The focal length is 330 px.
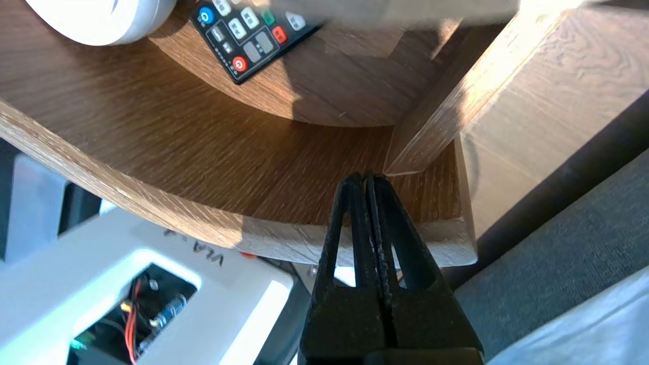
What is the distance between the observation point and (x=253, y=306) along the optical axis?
280 mm

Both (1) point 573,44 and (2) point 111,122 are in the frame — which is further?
(1) point 573,44

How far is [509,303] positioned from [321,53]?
0.568 meters

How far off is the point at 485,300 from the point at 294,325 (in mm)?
427

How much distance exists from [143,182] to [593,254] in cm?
57.6

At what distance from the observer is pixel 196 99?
19.3cm

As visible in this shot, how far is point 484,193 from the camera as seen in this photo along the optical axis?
0.710 metres

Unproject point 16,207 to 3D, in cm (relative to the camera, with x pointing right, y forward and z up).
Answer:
(-31.6, 32.5, -2.3)

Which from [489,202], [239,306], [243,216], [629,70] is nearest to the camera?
[243,216]

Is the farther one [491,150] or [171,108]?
[491,150]

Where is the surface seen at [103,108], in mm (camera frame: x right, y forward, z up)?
(-115, 164, 39)

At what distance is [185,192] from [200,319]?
5.56 inches

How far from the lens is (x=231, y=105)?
0.199 m

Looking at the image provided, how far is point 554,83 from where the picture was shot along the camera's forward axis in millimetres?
547

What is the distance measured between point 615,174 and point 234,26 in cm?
61.0

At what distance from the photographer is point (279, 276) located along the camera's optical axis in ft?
1.064

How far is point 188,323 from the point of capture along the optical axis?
0.240 m

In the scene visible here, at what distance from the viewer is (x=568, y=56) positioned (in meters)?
0.521

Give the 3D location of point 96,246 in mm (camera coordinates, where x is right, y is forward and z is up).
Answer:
(-190, 264, -51)

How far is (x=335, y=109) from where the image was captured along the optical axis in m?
0.191

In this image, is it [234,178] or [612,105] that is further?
[612,105]

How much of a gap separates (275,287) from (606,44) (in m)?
0.606

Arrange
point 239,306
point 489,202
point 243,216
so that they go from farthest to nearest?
point 489,202 > point 239,306 > point 243,216
